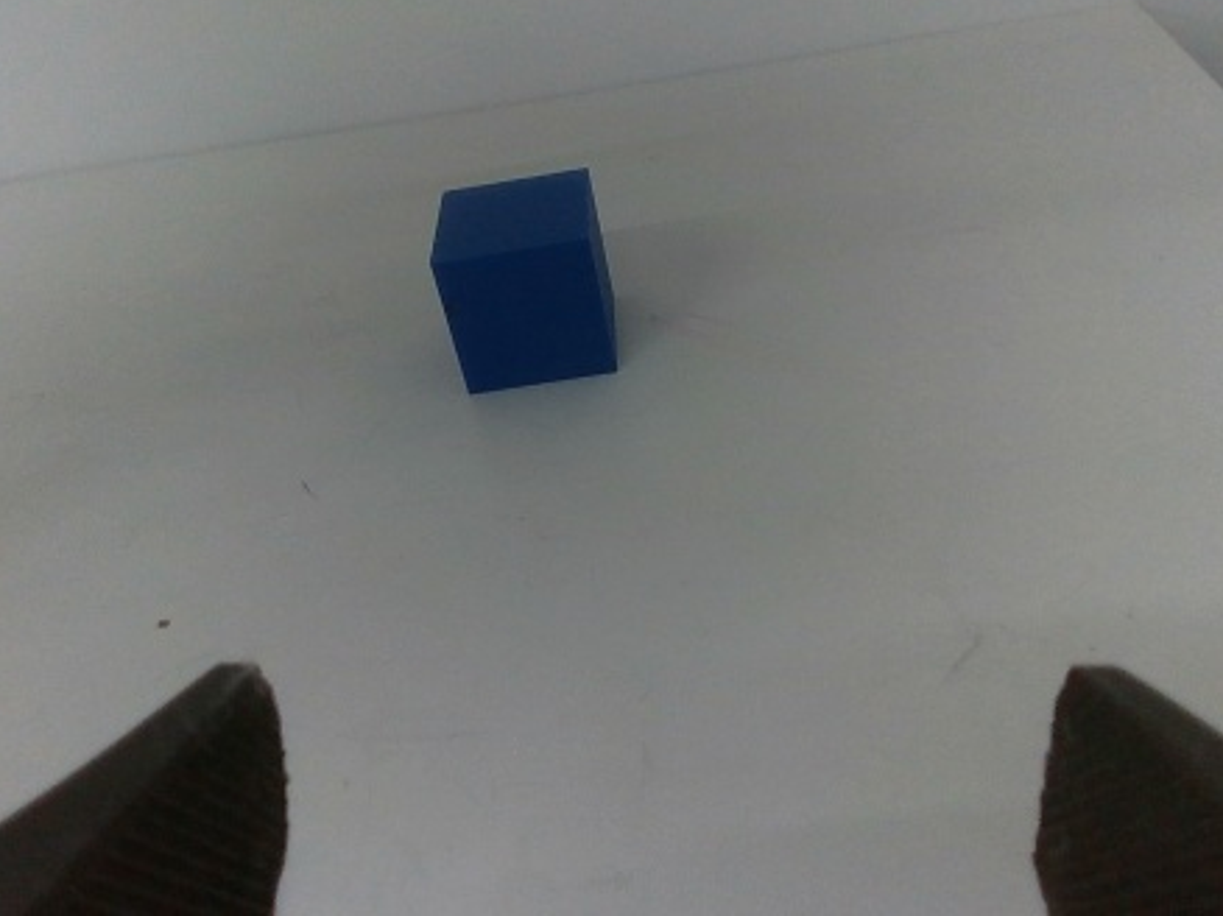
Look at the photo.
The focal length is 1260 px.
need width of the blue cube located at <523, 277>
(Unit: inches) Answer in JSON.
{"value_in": 2.1}
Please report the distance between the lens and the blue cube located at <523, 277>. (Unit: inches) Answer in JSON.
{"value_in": 15.7}
